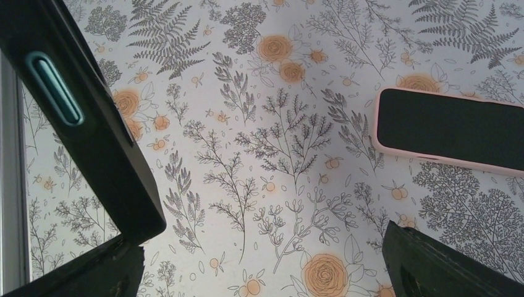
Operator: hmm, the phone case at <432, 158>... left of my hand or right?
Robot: right
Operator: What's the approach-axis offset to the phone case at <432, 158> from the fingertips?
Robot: around 16.1 cm
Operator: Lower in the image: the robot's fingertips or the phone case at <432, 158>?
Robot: the robot's fingertips
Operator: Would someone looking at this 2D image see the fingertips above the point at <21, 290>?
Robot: yes
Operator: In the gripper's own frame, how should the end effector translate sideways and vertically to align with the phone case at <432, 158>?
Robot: right by 15.9 cm, then down by 4.5 cm
